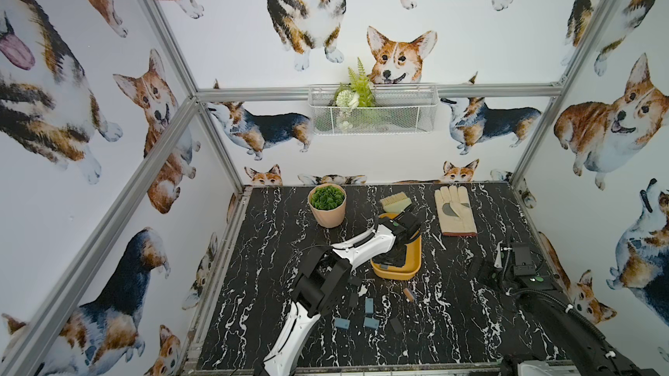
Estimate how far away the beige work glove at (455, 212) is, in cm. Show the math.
Edges: (439, 215), (471, 209)
Physical size ≈ 12.9 cm
Size in pixels = √((471 − 439)² + (215 − 209)²) = 33 px
Focal length ≈ 290 px
Distance = focal length × physical size ÷ size in pixels = 290 × 12.9 ÷ 33 = 113.4 cm
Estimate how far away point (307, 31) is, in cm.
82.6
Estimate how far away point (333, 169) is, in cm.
122.6
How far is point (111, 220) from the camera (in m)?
0.600
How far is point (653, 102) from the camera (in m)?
0.685
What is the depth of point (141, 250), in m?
0.710
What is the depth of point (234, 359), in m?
0.809
